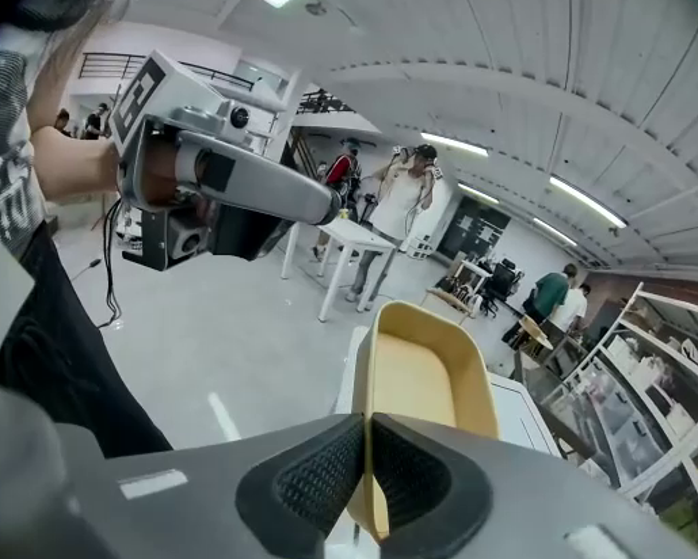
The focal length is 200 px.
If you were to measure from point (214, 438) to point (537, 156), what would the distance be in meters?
4.81

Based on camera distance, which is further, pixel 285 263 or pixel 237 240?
pixel 285 263

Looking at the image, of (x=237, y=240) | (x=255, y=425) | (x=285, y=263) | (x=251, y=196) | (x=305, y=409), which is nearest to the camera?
(x=251, y=196)

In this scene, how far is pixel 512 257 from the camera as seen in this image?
500.8cm

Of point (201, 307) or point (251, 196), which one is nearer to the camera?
point (251, 196)

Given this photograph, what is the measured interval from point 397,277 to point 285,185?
3623 mm

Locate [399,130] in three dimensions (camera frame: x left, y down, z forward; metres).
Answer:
(-1.146, -3.707, 4.495)

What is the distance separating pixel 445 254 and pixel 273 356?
5870 mm

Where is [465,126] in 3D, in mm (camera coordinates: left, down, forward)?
(-1930, -2735, 2873)

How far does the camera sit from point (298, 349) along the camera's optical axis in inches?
55.99

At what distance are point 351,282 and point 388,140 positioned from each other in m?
4.93

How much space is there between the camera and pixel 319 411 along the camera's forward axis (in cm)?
104.1

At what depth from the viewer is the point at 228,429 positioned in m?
0.78

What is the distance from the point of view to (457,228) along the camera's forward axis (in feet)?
18.59

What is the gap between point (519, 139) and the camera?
222.7cm

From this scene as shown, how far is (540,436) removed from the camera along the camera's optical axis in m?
0.32

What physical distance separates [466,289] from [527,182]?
278.9 centimetres

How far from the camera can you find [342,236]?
1.50 metres

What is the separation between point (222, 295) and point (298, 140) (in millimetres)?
7115

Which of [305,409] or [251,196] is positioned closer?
[251,196]

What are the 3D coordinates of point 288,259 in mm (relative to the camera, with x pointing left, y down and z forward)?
(640, -212, 2140)

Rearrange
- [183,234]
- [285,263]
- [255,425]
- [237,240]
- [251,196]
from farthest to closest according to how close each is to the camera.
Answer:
[285,263], [255,425], [237,240], [183,234], [251,196]

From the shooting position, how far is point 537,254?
4.58 m
